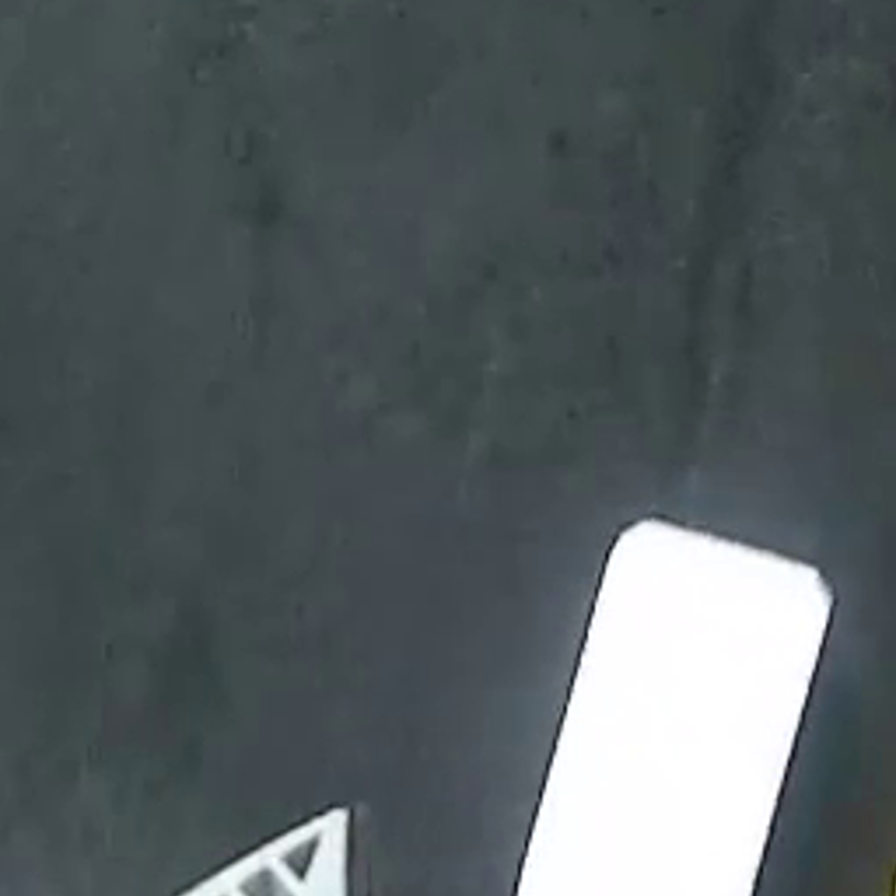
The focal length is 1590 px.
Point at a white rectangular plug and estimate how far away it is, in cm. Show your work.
Position in the image: (666, 719)
Opposite edges: (540, 805), (759, 867)
Apparent span = sqrt((759 - 540)**2 + (867 - 805)**2) = 228 px
Physical span ~ 2.1 cm
Distance = focal length * physical span / apparent span = 1590 * 2.1 / 228 = 14.6 cm
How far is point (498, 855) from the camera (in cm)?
17.9
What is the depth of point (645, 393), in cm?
18.2
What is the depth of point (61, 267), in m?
0.192
